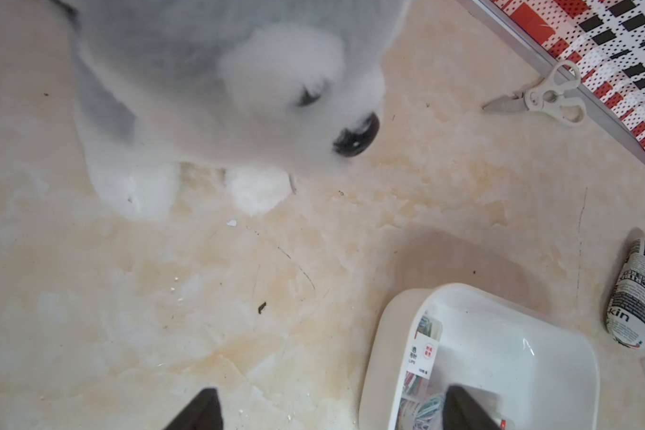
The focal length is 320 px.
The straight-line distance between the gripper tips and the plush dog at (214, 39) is 9 cm.
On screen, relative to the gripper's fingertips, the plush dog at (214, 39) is higher.
